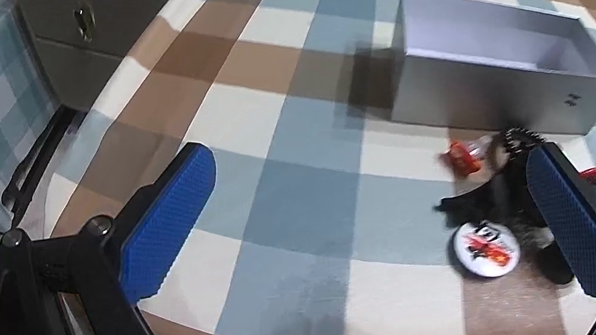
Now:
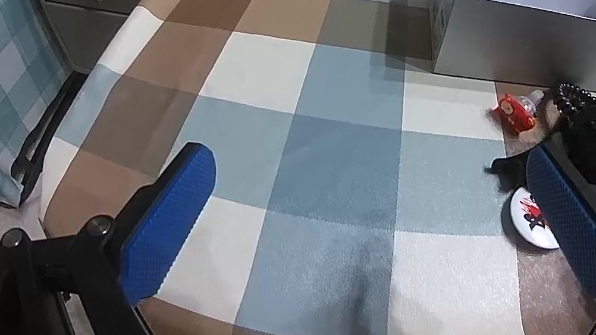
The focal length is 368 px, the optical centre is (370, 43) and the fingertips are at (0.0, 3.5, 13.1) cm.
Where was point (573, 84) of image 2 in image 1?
[522, 127]
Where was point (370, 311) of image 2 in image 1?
[329, 326]
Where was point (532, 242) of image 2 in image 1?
[474, 271]
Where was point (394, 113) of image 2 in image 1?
[353, 158]
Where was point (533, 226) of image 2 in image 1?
[475, 257]
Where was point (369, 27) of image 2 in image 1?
[335, 78]
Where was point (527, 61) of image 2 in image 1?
[478, 108]
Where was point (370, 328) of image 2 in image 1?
out of view
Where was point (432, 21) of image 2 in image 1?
[392, 72]
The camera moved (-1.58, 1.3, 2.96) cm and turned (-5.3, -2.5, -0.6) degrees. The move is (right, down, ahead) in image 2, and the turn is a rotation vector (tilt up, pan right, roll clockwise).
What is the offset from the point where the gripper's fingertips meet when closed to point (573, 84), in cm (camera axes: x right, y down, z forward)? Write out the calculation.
In image 1: (522, 127)
Lens distortion: too large to triangulate
Estimated depth ≈ 24.1 cm
Right of the camera ≈ 14.9 cm
Down from the camera ≈ 3.0 cm
From the fingertips = (right, down, depth) − fingertips = (14.9, 3.0, 24.1) − (0.0, 3.5, 13.1) = (14.9, -0.5, 11.0) cm
Between the fingers? no
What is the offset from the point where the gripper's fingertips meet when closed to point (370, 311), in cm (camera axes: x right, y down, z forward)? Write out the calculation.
In image 1: (329, 326)
Lens distortion: too large to triangulate
Estimated depth ≈ 12.8 cm
Right of the camera ≈ 0.0 cm
Down from the camera ≈ 11.6 cm
From the fingertips = (right, down, depth) − fingertips = (0.0, 11.6, 12.8) − (0.0, 3.5, 13.1) = (0.0, 8.1, -0.3) cm
Between the fingers? no
